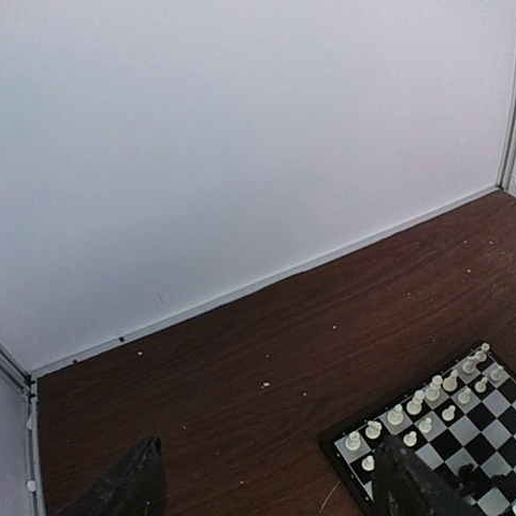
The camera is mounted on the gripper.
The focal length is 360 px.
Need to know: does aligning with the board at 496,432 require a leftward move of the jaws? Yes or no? No
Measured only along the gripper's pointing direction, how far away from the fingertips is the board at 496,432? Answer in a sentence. Ignoring sideways offset, the board at 496,432 is ahead of the fingertips along the gripper's pointing direction by 179 mm.
